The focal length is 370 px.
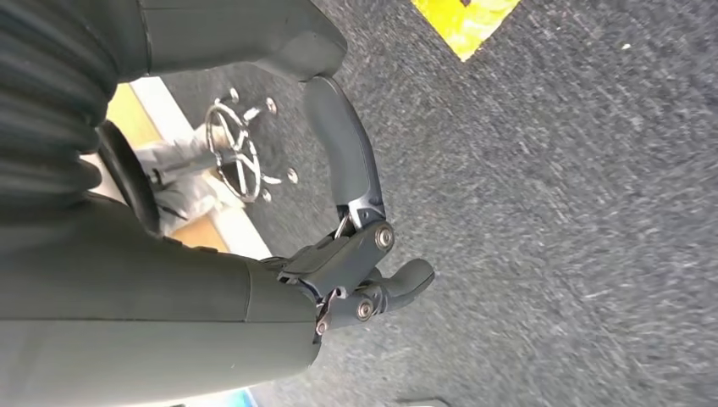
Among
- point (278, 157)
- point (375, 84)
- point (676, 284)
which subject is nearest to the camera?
point (676, 284)

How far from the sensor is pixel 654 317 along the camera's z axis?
493 mm

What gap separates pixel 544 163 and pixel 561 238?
11.8 cm

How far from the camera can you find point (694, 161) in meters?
0.406

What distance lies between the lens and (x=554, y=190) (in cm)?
52.6

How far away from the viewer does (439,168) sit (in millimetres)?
650

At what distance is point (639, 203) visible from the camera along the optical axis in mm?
458

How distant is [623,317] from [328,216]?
64.1 centimetres

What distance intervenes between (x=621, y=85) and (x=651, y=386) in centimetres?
43.6

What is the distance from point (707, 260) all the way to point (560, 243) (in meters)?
0.160

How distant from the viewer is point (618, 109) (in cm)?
43.7

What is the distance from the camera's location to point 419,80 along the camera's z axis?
613 mm

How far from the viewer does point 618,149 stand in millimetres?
452

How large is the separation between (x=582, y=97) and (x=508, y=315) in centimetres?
39.3

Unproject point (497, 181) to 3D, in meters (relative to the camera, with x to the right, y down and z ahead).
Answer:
(0.224, -0.042, 0.583)

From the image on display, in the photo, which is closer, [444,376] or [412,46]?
[412,46]

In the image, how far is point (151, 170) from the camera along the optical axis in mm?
954

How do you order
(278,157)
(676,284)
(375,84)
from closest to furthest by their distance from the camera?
(676,284) → (375,84) → (278,157)

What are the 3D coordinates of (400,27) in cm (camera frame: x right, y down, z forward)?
(7.0, -30.0, 60.2)

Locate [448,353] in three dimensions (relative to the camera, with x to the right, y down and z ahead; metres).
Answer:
(0.202, 0.323, 0.810)

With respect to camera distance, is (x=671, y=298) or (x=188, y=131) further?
(x=188, y=131)

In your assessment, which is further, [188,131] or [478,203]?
[188,131]

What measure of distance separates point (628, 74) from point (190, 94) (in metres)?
1.255
